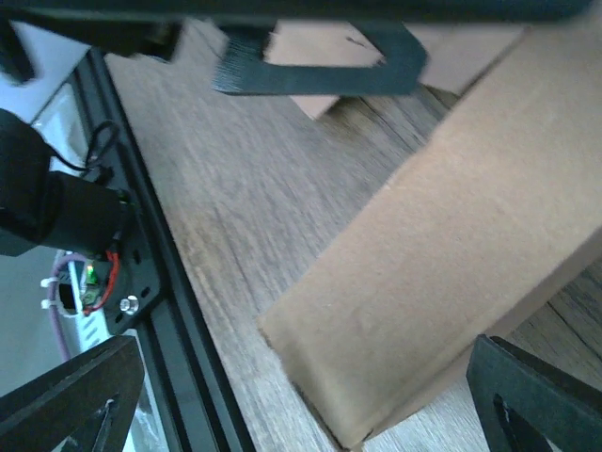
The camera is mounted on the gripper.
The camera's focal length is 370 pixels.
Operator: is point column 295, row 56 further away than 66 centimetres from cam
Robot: No.
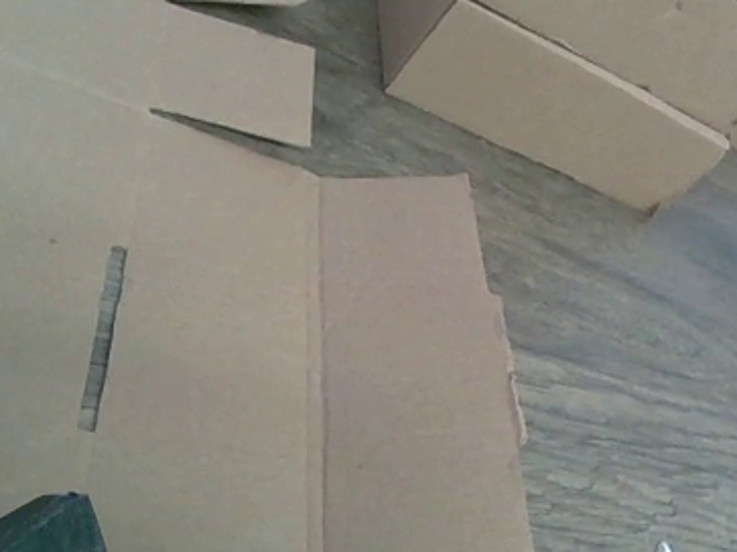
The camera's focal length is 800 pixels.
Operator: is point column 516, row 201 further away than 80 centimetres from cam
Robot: No.
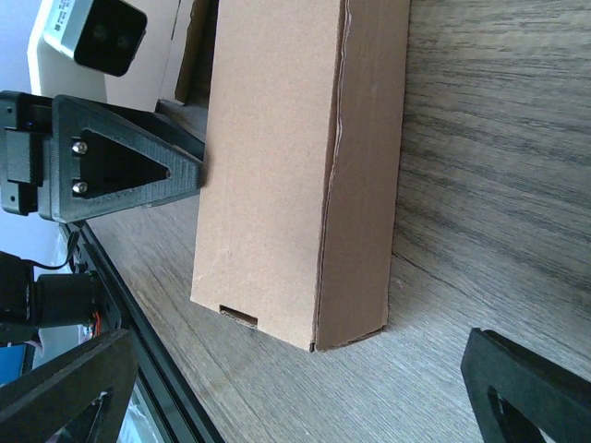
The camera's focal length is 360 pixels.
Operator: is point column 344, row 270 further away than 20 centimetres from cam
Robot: No.
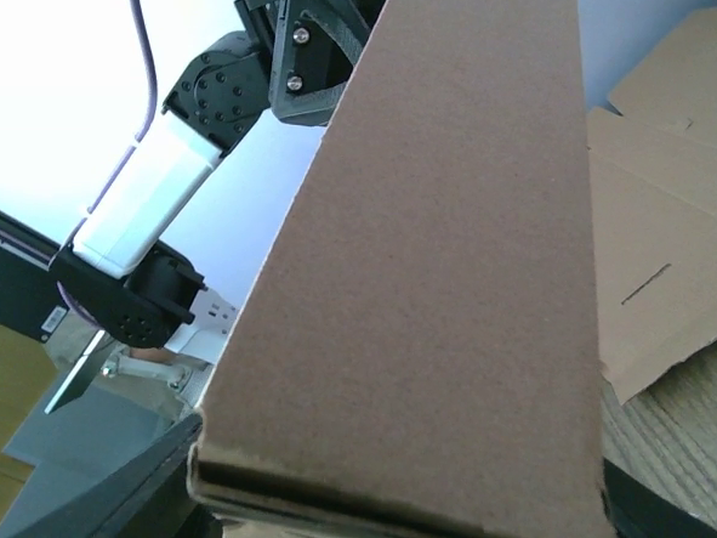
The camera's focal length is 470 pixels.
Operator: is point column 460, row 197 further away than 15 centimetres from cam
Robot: No.
